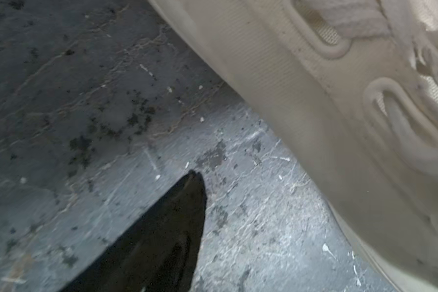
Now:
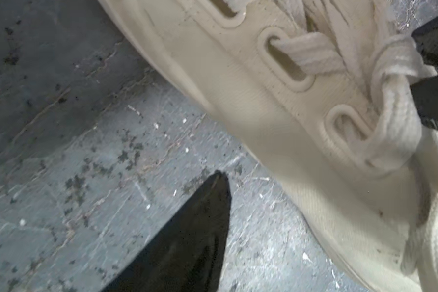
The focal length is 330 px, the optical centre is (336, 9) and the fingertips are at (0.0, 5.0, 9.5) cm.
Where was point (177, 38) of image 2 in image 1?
out of view
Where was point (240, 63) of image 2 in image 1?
[262, 20]
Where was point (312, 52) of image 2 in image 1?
[349, 10]
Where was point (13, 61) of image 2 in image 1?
[18, 4]
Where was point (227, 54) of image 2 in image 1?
[247, 8]
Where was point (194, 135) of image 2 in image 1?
[210, 104]
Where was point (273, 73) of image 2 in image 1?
[300, 34]
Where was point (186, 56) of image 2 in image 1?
[200, 9]
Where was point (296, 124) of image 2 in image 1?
[326, 98]
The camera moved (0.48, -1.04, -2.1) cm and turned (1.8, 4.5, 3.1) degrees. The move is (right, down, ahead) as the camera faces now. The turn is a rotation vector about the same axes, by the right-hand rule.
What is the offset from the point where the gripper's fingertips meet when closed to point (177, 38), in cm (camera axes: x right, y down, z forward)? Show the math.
Same point in image 1: out of view, so can't triangulate
Estimated depth ≈ 11.3 cm
Right of the camera = (x − centre x) × depth ÷ focal length = (177 − 336) × 11.3 ÷ 330 = -5.4 cm
Down from the camera = (y − centre y) × depth ÷ focal length = (38 − 9) × 11.3 ÷ 330 = 1.0 cm
From the fingertips = (right, down, depth) − fingertips = (-5.4, 1.0, 11.3) − (0.0, 5.0, 9.5) = (-5.4, -4.0, 1.8) cm
Would the fingertips close on that exact spot? no
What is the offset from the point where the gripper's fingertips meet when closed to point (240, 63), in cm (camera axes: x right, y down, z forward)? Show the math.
Same point in image 1: (262, 20)
Lens distortion: small, but non-square pixels can throw off triangulation
Estimated depth ≈ 11.2 cm
Right of the camera = (x − centre x) × depth ÷ focal length = (240 − 336) × 11.2 ÷ 330 = -3.3 cm
Down from the camera = (y − centre y) × depth ÷ focal length = (63 − 9) × 11.2 ÷ 330 = 1.8 cm
From the fingertips = (right, down, depth) − fingertips = (-3.3, 1.8, 11.2) − (0.0, 5.0, 9.5) = (-3.3, -3.2, 1.7) cm
Would the fingertips close on that exact spot? no
